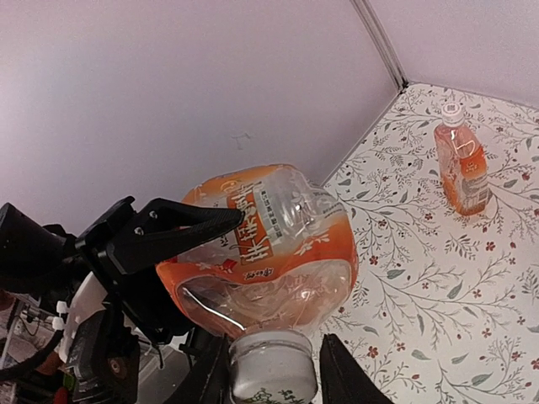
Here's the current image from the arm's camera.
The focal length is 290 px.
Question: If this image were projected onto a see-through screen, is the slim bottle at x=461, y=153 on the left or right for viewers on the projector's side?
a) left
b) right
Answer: b

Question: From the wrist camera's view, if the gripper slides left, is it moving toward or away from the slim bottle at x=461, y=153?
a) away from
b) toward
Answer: a

